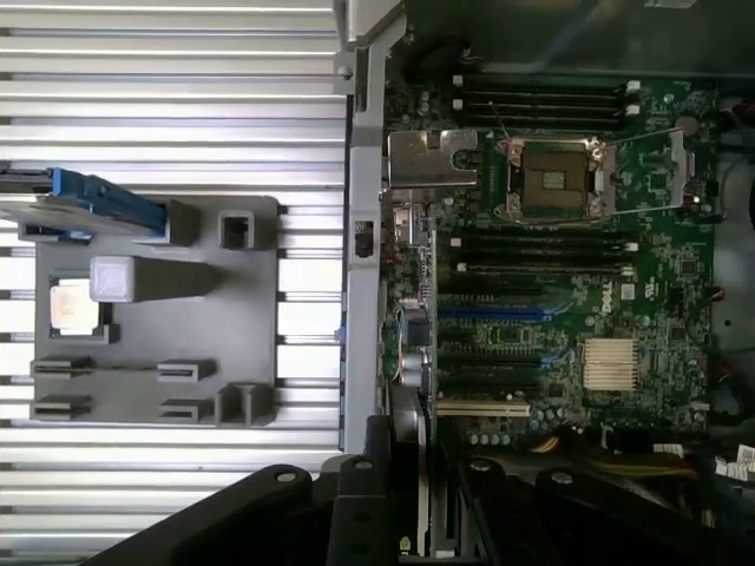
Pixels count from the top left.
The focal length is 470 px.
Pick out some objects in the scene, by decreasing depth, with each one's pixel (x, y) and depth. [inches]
CPU chip: [72, 313]; 15.8 in
blue component: [550, 362]; 15.7 in
green computer motherboard: [572, 282]; 15.7 in
blue component: [467, 314]; 15.7 in
silver heat sink: [610, 364]; 15.4 in
blue component: [100, 197]; 11.5 in

